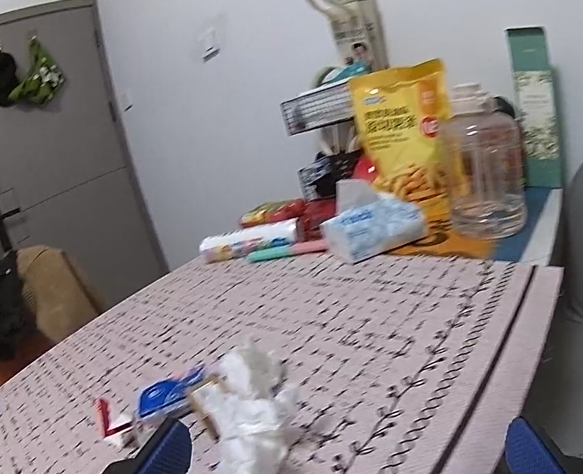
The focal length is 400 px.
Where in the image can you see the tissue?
(250, 423)

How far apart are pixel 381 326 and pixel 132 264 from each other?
184.9 cm

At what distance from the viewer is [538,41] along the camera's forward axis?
62.2 cm

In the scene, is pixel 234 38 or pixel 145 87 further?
pixel 145 87

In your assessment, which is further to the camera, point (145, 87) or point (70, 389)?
point (145, 87)

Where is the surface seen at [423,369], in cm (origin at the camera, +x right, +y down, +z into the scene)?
(10.8, 10.8, 30.0)

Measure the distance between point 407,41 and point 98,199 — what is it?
1.599 m

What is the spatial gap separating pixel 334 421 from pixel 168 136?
1632mm

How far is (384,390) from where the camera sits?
29.1 cm

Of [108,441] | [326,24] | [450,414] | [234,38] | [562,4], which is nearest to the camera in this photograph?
[450,414]

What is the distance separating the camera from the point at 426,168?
0.665 meters

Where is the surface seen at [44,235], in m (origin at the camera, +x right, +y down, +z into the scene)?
(-1.171, -0.060, 1.619)

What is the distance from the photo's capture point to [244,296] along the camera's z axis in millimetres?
559

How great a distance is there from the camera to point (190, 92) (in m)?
1.484

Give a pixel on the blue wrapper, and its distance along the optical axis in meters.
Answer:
[169,394], 0.334 meters

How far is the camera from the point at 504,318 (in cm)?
33.4

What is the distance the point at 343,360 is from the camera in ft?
1.135

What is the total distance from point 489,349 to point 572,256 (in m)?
0.611

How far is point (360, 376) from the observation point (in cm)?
31.8

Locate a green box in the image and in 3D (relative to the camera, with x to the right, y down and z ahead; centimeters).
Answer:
(533, 107), at (48.0, -29.1, 68.1)
